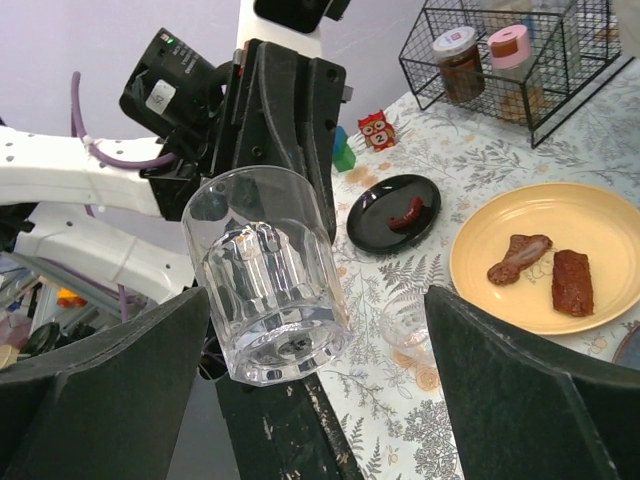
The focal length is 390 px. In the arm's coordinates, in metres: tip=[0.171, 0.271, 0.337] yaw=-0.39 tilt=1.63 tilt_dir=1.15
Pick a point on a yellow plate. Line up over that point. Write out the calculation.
Yellow plate: at (585, 219)
Spot straight below the gripper: (316, 294)
Gap right in the image ≈ 0.173 m
Gap up in the image ≈ 0.240 m
Image right, in the arm's axes = (cos(yaw), sin(yaw)) = (cos(-0.39), sin(-0.39)) = (0.925, -0.380)
Image up, in the arm's axes = (-sin(yaw), cos(yaw)) = (0.380, 0.925)
Move = gap right × image right + gap up × image up = 0.173 × (0.925, -0.380) + 0.240 × (0.380, 0.925) = (0.251, 0.156) m
Goal = tip + move = (0.171, 0.271) + (0.251, 0.156) = (0.422, 0.427) m
Length of the move = √(0.251² + 0.156²) = 0.296 m
Lined up to begin with (within 0.02 m)? 0.296 ≥ 0.02, so no
